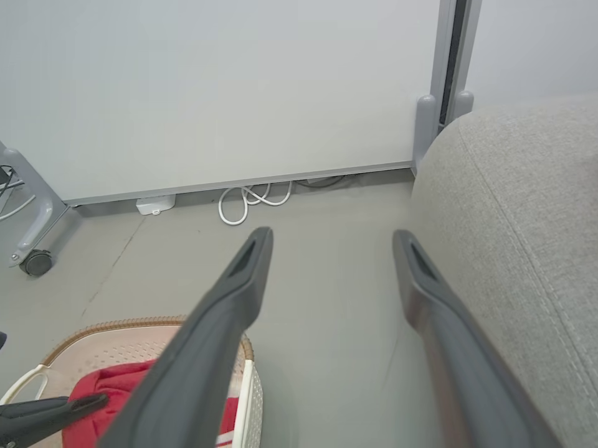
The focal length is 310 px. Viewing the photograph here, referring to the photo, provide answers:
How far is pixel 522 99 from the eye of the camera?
0.595m

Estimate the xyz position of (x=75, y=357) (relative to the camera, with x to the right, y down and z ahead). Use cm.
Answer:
(-31.2, 18.7, 44.8)

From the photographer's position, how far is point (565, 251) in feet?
0.600

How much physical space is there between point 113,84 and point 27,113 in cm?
22.2

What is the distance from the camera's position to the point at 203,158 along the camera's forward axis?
0.748 metres

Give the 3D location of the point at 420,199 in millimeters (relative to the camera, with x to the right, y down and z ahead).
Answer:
(163, -33, 393)

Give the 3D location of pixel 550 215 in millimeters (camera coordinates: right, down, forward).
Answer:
(188, -6, 204)

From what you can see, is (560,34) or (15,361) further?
(15,361)

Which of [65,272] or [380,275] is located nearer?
[380,275]

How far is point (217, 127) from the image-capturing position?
0.689 meters

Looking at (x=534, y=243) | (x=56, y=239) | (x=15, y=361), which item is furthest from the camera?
(x=56, y=239)

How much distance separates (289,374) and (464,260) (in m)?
0.368

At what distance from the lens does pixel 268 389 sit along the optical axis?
496mm

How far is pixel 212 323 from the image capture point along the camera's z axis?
73 millimetres

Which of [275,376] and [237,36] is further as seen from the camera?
[237,36]

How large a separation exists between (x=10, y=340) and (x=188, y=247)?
0.388 m

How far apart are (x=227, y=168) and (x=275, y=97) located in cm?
22.2

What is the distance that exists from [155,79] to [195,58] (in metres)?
0.097

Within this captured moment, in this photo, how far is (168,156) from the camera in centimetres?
74.8

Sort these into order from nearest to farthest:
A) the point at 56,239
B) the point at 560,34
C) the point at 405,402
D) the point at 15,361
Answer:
the point at 405,402 → the point at 560,34 → the point at 15,361 → the point at 56,239

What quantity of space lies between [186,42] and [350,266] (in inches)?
20.94

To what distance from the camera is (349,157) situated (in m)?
0.726

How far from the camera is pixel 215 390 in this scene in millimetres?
67
